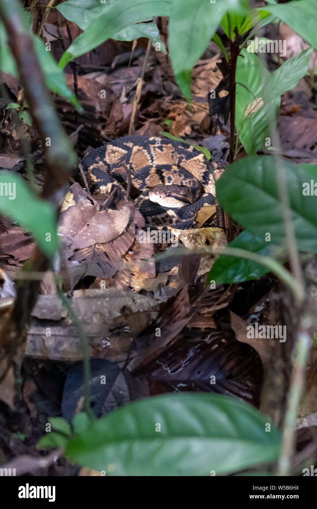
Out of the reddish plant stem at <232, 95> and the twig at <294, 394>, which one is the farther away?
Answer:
the reddish plant stem
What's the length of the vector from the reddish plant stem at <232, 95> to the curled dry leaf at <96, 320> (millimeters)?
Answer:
461mm
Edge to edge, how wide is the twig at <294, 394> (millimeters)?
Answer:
13mm
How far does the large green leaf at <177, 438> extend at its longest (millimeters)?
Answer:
232mm
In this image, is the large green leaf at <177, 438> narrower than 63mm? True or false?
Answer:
false
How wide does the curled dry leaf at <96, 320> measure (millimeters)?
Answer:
112mm
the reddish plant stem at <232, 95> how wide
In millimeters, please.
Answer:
11mm
